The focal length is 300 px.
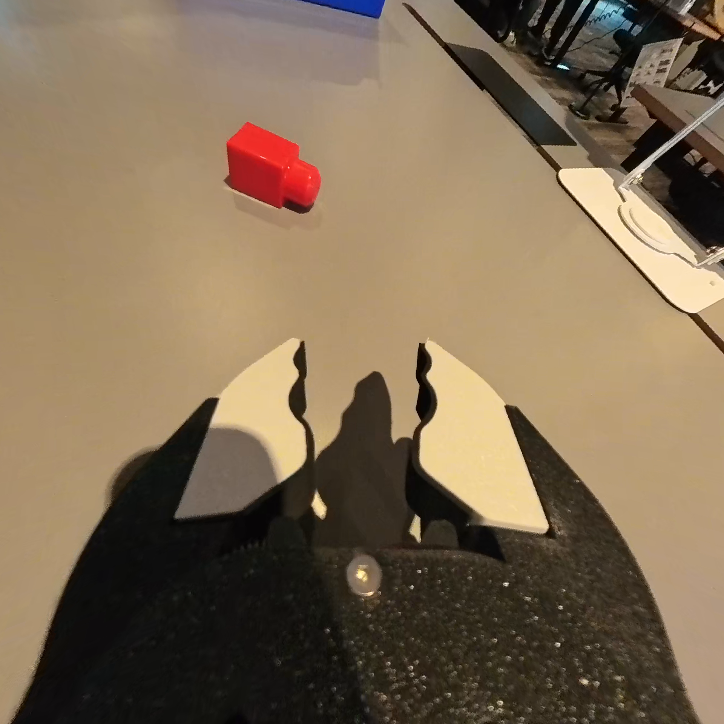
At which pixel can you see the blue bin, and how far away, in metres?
[350, 7], 0.424 metres

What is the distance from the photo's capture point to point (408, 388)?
0.188 metres

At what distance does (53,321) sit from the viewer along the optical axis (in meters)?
0.148

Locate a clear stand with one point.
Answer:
(643, 235)

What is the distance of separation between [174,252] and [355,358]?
0.416 ft

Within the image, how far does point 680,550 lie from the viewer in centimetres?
19.1

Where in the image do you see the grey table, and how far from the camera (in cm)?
(118, 273), 16.8 cm

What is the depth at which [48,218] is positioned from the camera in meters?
0.171

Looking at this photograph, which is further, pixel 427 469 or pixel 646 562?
pixel 646 562

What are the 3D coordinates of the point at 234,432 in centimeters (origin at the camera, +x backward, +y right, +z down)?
(-7.8, -3.3, 1.8)

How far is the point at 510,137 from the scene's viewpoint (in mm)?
397

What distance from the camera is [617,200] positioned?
395mm

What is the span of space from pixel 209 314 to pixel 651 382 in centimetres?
34.5

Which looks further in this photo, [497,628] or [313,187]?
[313,187]

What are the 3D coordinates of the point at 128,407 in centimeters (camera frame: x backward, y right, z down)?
(-14.1, -10.9, 2.1)

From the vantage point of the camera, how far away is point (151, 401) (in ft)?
0.475

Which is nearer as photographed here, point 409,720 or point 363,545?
point 409,720

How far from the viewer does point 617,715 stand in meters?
0.036

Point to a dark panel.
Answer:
[508, 98]

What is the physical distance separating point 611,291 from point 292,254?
309mm

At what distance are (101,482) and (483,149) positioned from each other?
45.9 centimetres
